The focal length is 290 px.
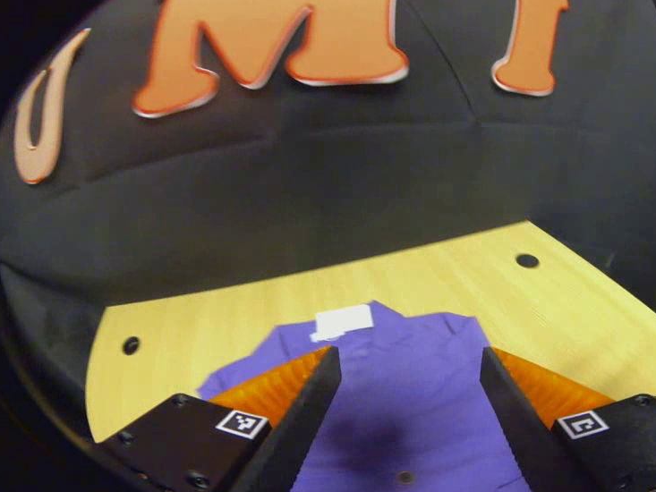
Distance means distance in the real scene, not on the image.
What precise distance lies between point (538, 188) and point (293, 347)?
0.628 meters

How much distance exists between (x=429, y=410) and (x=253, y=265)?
0.424 m

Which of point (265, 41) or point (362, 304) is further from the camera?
point (362, 304)

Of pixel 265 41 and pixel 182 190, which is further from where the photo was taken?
pixel 182 190

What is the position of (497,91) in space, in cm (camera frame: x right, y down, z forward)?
(25.2, -29.1, 33.9)

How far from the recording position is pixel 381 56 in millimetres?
304

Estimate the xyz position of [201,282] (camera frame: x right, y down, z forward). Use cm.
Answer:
(-27.7, 8.6, 57.2)

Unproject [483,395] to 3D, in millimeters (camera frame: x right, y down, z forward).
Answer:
(183, 225, 281)

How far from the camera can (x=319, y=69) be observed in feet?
1.027

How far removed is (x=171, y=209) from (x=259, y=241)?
17.8cm

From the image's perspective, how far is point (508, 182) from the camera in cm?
48.4

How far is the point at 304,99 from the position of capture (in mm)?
347

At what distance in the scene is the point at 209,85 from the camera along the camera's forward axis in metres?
0.308

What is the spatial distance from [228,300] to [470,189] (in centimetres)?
55.5

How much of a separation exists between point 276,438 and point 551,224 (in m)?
0.825

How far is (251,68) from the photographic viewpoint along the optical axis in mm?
301

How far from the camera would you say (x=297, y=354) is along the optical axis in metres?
0.421

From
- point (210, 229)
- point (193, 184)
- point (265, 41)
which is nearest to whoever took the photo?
point (265, 41)

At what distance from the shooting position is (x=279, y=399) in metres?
0.099

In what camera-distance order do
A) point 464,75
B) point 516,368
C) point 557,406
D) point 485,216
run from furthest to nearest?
point 485,216 > point 464,75 > point 516,368 > point 557,406

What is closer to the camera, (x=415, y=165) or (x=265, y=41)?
(x=265, y=41)

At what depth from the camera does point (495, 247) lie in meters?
0.558

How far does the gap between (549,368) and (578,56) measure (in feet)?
2.136
